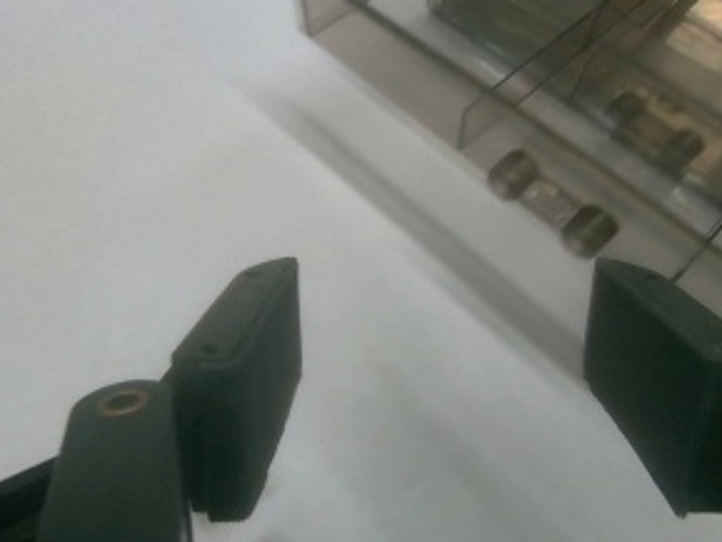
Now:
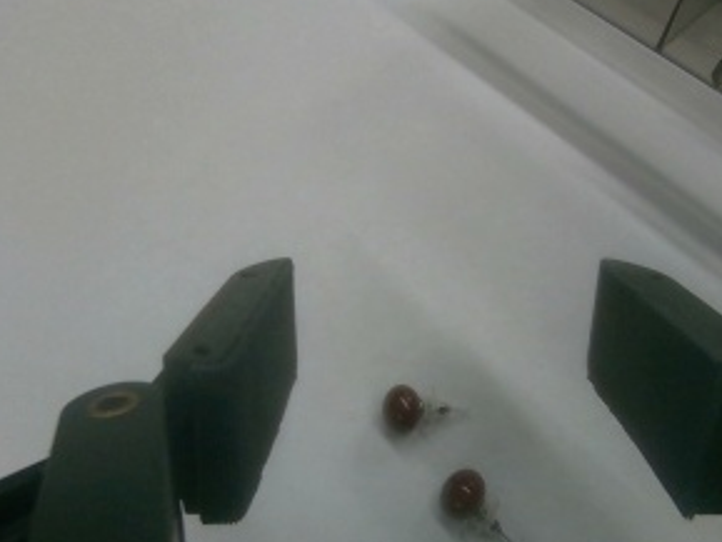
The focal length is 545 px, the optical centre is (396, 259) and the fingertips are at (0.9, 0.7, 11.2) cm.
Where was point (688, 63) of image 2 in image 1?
[482, 164]
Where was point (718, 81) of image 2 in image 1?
[492, 184]
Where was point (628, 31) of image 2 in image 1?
[438, 133]
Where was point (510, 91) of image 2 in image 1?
[351, 176]
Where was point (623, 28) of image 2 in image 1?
[435, 130]
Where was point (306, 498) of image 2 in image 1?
out of view
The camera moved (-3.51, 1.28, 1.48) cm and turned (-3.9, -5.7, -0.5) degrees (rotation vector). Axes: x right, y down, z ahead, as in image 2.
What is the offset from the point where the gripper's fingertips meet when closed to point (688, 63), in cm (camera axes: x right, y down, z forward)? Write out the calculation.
Match in image 1: (482, 164)
Lens distortion: small
Without the rotation = (482, 164) rotated by (3.9, 5.7, 0.5) degrees = (541, 124)
Shift in x = 541 − 688 = -147 px
Pixels from centre = 541 − 396 = 145 px
Depth = (focal length × move right − pixels from centre × move ahead) / shift = (545 × (-3.51) − 145 × 1.48) / (-147) = (-1912.95 − 214.6) / (-147) = -2127.55 / (-147) = 14.5 cm
Right of the camera = (x − centre x) × depth / focal length = (688 − 396) × 14.5 / 545 = 7.8 cm
Down from the camera = (y − centre y) × depth / focal length = (63 − 259) × 14.5 / 545 = -5.2 cm
From the fingertips = (right, down, depth) − fingertips = (7.8, -5.2, 14.5) − (0.9, 0.7, 11.2) = (6.9, -5.9, 3.3) cm
Between the fingers? no
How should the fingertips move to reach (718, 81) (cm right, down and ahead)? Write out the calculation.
Match in image 1: (492, 184)
Lens distortion: small
Without the rotation = (492, 184) rotated by (3.9, 5.7, 0.5) degrees = (551, 145)
Shift in x = 551 − 718 = -167 px
Pixels from centre = 551 − 396 = 155 px
Depth = (focal length × move right − pixels from centre × move ahead) / shift = (545 × (-3.51) − 155 × 1.48) / (-167) = (-1912.95 − 229.4) / (-167) = -2142.35 / (-167) = 12.8 cm
Right of the camera = (x − centre x) × depth / focal length = (718 − 396) × 12.8 / 545 = 7.6 cm
Down from the camera = (y − centre y) × depth / focal length = (81 − 259) × 12.8 / 545 = -4.2 cm
From the fingertips = (right, down, depth) − fingertips = (7.6, -4.2, 12.8) − (0.9, 0.7, 11.2) = (6.7, -4.9, 1.6) cm
Between the fingers? no
